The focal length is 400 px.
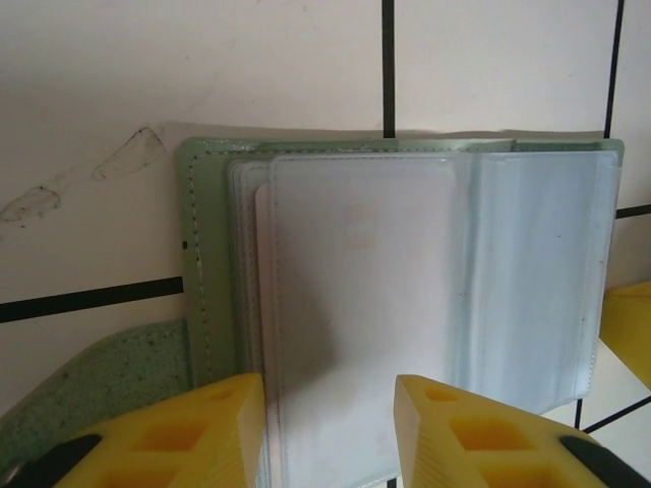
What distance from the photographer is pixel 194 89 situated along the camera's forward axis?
0.284ft

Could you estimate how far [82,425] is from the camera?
0.088 metres

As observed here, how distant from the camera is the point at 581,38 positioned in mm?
136

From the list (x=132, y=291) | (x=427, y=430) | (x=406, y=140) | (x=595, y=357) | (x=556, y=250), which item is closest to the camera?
(x=427, y=430)

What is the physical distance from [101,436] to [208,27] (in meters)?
0.082

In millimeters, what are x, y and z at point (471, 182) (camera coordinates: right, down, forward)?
(43, -19, 117)

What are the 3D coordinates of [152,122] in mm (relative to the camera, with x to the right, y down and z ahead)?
(-36, -26, 84)

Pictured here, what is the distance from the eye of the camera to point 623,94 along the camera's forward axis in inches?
5.94

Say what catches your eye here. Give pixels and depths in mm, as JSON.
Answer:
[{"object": "pale whitish card", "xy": [356, 305], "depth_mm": 106}]

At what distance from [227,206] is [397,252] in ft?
0.152

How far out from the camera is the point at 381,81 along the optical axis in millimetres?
106

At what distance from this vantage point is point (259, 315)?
0.318 ft

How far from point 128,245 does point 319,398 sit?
2.42 inches

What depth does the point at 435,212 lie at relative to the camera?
112 mm

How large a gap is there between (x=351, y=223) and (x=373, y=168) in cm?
1.5

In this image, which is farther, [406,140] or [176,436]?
[406,140]

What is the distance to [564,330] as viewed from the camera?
0.498 feet

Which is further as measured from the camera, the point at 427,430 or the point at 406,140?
the point at 406,140
